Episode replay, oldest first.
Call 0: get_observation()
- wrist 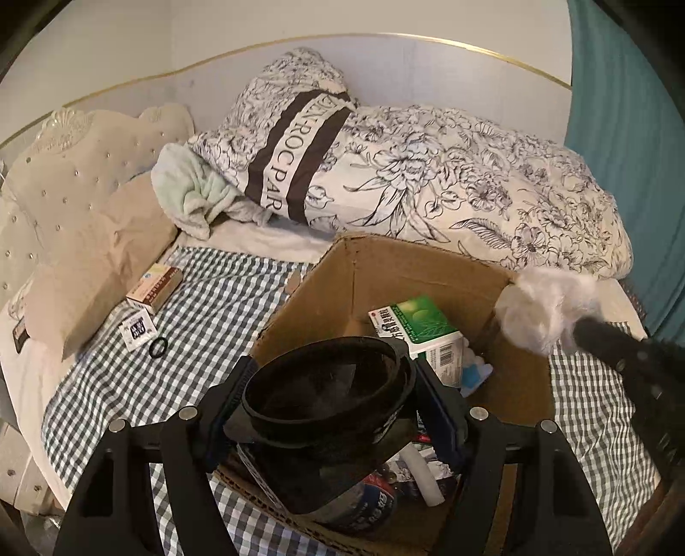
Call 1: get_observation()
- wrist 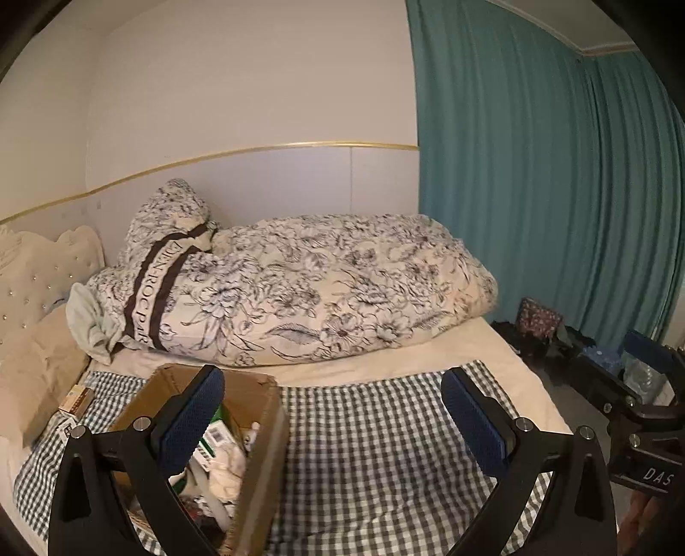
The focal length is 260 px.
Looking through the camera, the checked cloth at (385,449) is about 0.396 metres away.
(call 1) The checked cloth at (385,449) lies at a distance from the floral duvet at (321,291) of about 0.401 metres.
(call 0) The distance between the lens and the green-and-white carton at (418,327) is 0.255 metres.
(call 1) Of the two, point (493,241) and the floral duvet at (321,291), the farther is point (493,241).
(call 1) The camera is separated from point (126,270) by 0.653 metres.
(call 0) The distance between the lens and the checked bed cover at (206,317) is 0.398 metres.
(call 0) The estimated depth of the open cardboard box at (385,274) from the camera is 0.312 metres.
